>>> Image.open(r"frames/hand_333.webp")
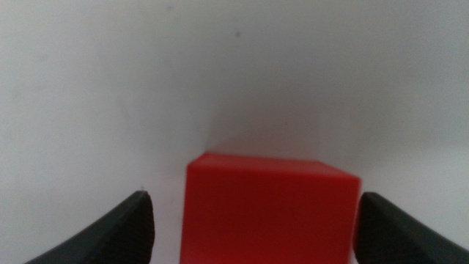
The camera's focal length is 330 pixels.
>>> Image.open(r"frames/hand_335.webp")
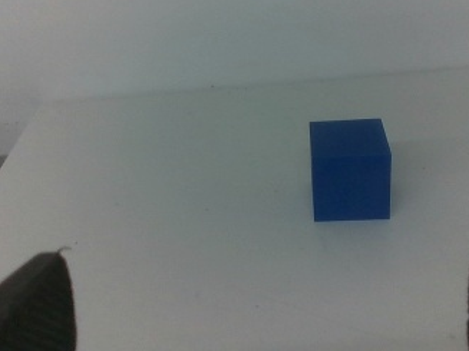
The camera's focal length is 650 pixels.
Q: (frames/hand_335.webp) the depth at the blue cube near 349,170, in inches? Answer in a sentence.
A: Seen from the camera, the blue cube near 349,170 lies at a depth of 16.0 inches.
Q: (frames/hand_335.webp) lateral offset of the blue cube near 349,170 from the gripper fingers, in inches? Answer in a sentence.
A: The side-to-side move that centers the gripper on the blue cube near 349,170 is 2.3 inches right.
